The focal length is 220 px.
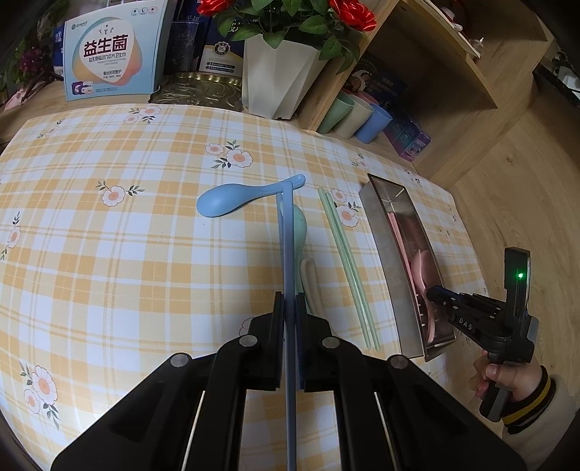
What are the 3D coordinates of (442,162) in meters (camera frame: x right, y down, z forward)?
(0.457, -0.234, 0.517)

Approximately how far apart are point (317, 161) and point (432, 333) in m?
0.328

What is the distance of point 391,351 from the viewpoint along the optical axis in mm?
231

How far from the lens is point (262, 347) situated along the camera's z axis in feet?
0.259

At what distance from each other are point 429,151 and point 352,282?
578mm

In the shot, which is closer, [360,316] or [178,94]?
[360,316]

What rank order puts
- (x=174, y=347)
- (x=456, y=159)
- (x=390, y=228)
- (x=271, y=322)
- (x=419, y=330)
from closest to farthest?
(x=271, y=322)
(x=174, y=347)
(x=419, y=330)
(x=390, y=228)
(x=456, y=159)

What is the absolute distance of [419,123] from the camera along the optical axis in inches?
22.95

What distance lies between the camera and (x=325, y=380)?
0.065 metres

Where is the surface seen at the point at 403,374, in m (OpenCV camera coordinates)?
(0.038, 0.045, 0.058)

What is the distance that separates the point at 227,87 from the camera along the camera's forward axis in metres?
0.446

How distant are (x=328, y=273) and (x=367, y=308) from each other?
0.064 meters

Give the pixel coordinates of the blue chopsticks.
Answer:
[286,246]

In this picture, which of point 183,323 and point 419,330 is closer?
point 183,323

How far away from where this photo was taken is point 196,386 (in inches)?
2.49

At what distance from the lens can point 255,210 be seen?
0.259 meters

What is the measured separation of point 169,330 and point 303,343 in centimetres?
14.1

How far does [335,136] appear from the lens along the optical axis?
1.611 feet
